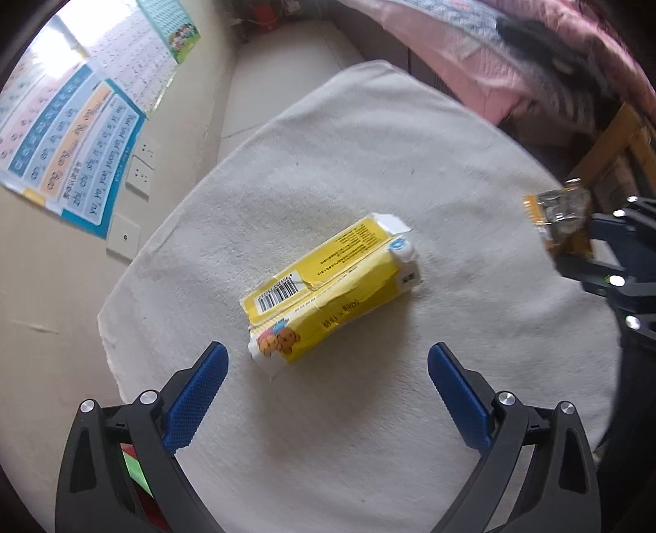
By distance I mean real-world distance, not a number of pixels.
distance from the spot at pixel x=211, y=283 to the spot at pixel x=333, y=375 is roughly 13.6 cm
From the spot at pixel x=206, y=472 to the spot at pixel x=434, y=439 it is 21.6 cm.
The distance separating the spot at pixel x=253, y=249 and the spot at pixel x=239, y=214 is roughly 4.2 cm.
The distance from the camera to the spot at pixel x=253, y=249 is 21.8 cm.
The spot at pixel x=405, y=284 appears at a camera distance of 16.0 cm.
